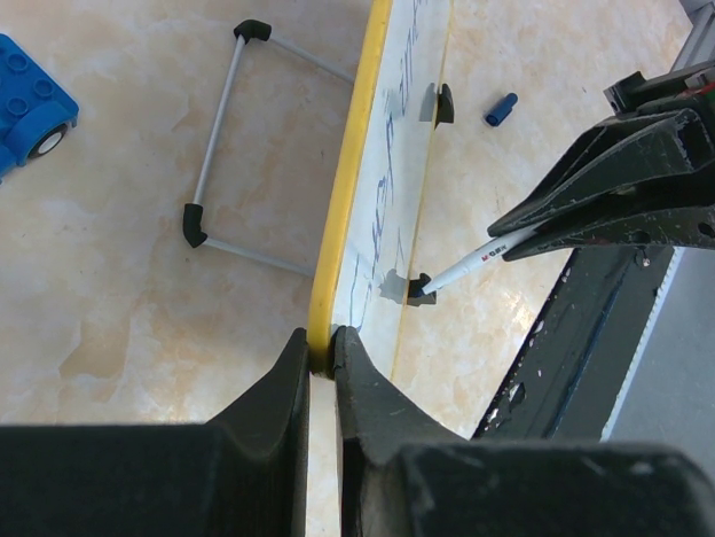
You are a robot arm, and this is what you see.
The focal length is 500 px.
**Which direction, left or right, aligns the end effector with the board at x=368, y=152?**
right

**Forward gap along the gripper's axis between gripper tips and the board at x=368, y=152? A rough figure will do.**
4 cm

